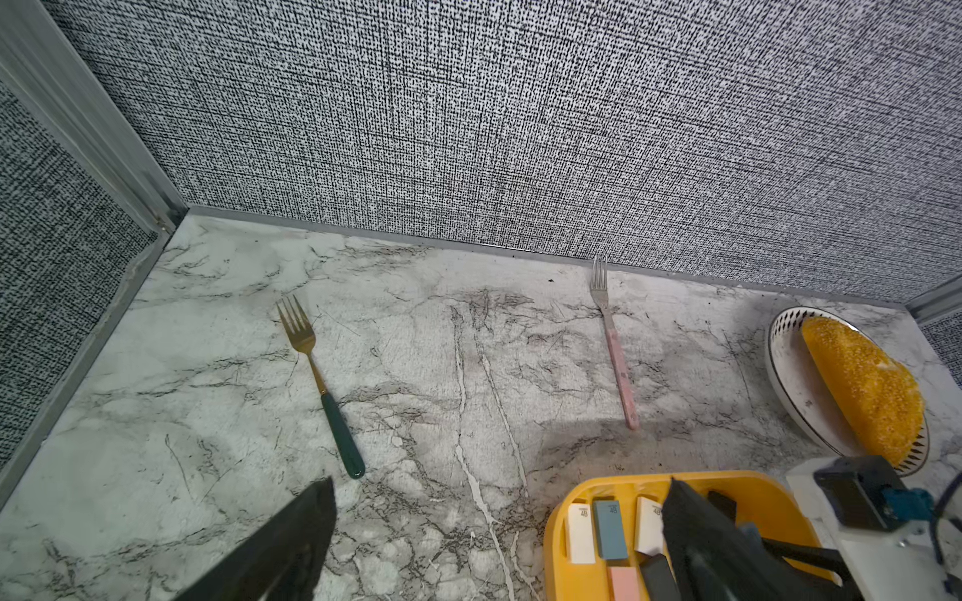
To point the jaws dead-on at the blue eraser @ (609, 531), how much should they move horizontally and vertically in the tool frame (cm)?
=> Right: 10.6cm and down: 21.8cm.
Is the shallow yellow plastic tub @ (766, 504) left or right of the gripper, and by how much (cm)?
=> Right: 25.5cm.
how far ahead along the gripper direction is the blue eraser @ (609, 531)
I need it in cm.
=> 12.2cm.
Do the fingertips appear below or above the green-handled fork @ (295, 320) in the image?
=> Below.
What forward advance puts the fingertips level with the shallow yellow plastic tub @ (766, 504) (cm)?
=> 13.7cm.
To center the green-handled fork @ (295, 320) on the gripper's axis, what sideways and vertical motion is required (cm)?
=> Left: 21.0cm and down: 8.8cm.
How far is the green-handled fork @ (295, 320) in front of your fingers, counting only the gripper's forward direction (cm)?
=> 25.2cm.
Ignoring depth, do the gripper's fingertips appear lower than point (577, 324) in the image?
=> Yes.
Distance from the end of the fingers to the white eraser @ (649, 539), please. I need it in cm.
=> 4.1cm.
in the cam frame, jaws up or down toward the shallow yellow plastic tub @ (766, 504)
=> Down.
